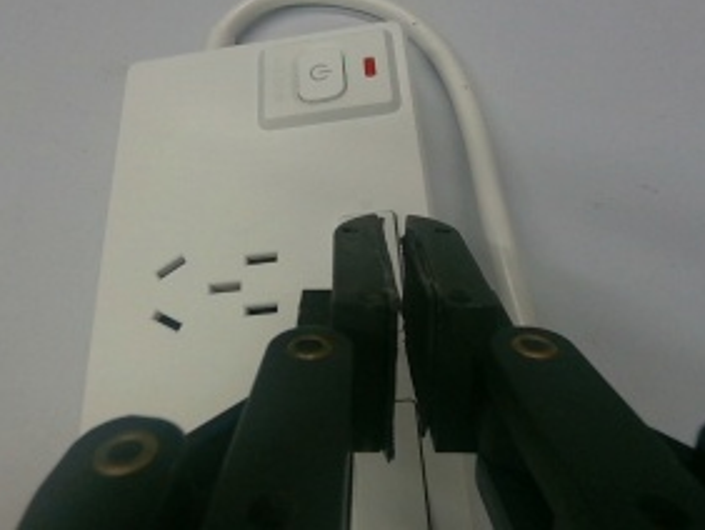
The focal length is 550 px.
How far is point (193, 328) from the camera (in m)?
0.13
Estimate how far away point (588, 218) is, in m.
0.15
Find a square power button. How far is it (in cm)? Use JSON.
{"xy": [328, 76], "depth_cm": 14.8}
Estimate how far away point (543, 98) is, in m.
0.17
